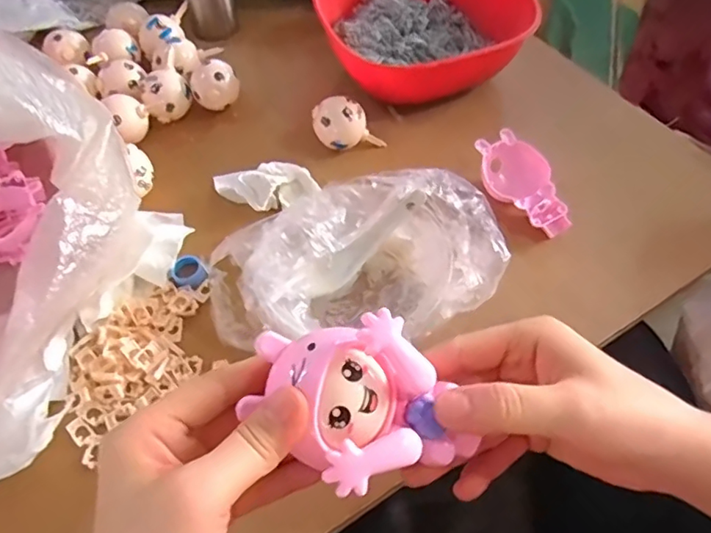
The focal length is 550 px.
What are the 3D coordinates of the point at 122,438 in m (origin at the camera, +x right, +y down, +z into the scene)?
(-0.091, 0.067, 0.215)

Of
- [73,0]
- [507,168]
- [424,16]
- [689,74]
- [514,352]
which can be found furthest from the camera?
[689,74]

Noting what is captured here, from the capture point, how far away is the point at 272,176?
0.482 m

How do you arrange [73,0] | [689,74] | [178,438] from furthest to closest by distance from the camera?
[689,74]
[73,0]
[178,438]

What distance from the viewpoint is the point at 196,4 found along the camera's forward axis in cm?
61.7

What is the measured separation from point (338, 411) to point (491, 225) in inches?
9.27

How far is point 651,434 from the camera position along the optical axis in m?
0.229

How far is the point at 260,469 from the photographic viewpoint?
205mm

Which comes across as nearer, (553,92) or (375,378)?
(375,378)

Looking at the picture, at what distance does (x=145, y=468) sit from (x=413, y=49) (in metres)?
0.490

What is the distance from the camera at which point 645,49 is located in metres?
0.811

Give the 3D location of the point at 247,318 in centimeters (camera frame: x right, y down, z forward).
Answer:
(-8.2, 4.0, 41.4)

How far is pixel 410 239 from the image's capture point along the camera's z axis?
45.3 cm

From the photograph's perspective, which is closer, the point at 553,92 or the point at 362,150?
the point at 362,150

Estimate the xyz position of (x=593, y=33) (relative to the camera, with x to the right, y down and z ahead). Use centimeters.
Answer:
(27.1, -26.6, 62.8)

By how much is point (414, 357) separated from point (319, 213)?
214 mm

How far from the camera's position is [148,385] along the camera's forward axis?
0.402m

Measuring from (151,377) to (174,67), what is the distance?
0.334 meters

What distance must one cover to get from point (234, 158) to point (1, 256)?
22.2 cm

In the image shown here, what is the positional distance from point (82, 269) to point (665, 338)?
2.158 ft

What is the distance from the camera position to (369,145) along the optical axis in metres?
0.538

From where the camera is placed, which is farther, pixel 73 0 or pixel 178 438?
pixel 73 0

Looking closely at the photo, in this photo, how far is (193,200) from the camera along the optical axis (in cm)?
50.9
